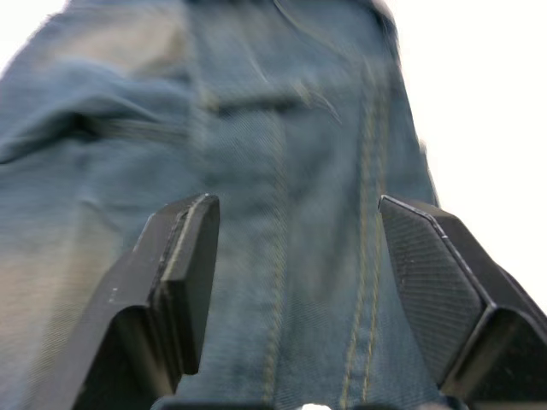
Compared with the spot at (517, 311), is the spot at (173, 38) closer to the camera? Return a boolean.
false
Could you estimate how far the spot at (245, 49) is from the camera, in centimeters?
about 25.1 cm
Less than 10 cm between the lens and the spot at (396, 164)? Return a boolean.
false
